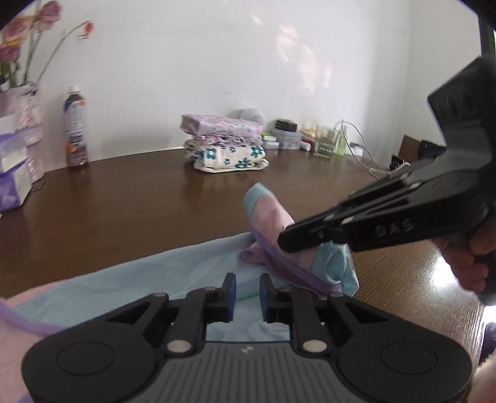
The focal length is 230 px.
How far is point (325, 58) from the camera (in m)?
0.749
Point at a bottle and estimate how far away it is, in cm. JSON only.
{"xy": [74, 105], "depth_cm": 36.9}
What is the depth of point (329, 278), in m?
0.173
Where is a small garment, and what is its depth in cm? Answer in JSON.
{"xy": [210, 158], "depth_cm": 46.1}
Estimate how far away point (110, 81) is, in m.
0.438
